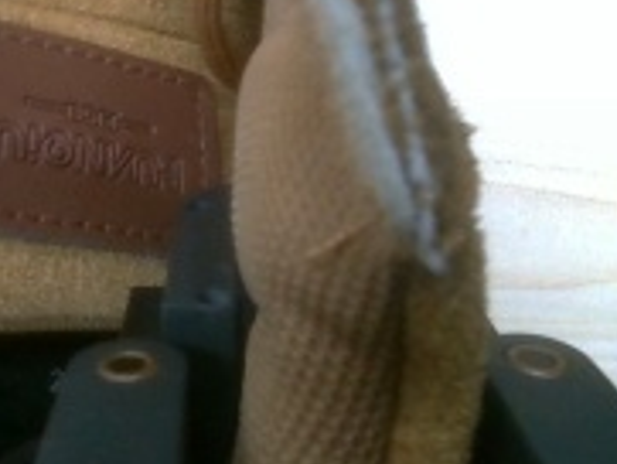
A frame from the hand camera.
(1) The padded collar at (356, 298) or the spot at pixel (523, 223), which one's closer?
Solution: The padded collar at (356, 298).
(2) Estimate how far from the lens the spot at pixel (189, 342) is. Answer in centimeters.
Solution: Around 7.3 cm.
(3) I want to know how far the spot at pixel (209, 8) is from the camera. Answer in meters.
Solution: Around 0.107 m.
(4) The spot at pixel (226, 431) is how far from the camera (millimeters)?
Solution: Around 74 mm.
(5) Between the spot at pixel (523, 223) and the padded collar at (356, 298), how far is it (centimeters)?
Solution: Around 13.8 cm.
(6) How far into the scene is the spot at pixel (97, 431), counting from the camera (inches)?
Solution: Around 2.4 in.
